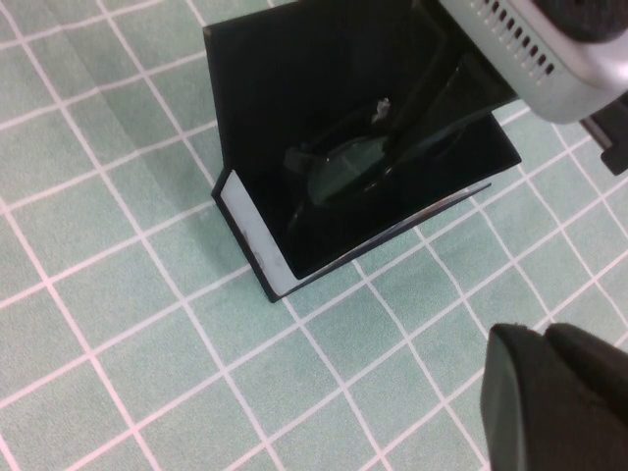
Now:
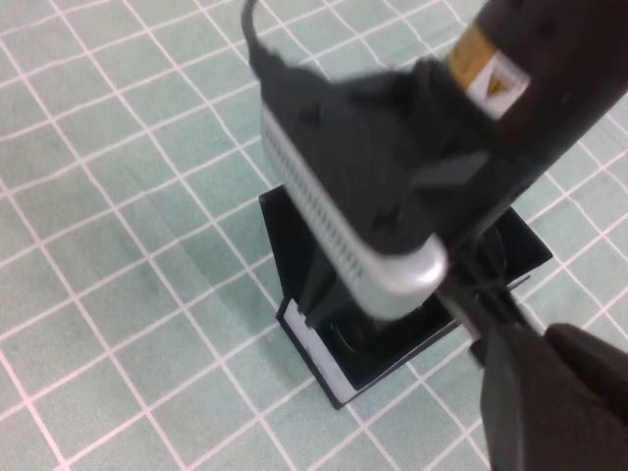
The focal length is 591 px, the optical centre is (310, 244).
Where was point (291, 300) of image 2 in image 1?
[232, 173]
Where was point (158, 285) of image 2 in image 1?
[71, 139]
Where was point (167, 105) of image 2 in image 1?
out of view
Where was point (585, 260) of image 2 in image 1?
[548, 174]
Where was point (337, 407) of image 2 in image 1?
[272, 300]
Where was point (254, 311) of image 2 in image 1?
[186, 185]
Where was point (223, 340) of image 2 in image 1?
[146, 212]
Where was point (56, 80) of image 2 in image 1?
out of view
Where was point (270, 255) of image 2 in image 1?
[210, 123]
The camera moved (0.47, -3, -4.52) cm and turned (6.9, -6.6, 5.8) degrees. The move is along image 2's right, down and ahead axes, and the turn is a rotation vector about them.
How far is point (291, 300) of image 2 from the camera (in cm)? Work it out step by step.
In image 1: (232, 173)
Lens distortion: small
With the camera's turn undone = (232, 173) rotated by (-6.9, 6.6, -5.8) degrees = (298, 249)
Parallax in y = 249 - 300 = -51 px
Pixels from centre = 249 - 244 = 5 px
Depth = (focal length * move down - pixels from centre * move ahead) / parallax = (591 * (-3) - 5 * (-4.52)) / (-51) = (-1773 - (-22.6)) / (-51) = -1750.4 / (-51) = 34.3 cm
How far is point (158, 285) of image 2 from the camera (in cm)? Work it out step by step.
In image 1: (71, 139)
Lens distortion: small
With the camera's turn undone = (71, 139) rotated by (-6.9, 6.6, -5.8) degrees = (144, 234)
Parallax in y = 234 - 285 = -51 px
Pixels from centre = 234 - 244 = -10 px
Depth = (focal length * move down - pixels from centre * move ahead) / parallax = (591 * (-3) - (-10) * (-4.52)) / (-51) = (-1773 - 45.2) / (-51) = -1818.2 / (-51) = 35.7 cm
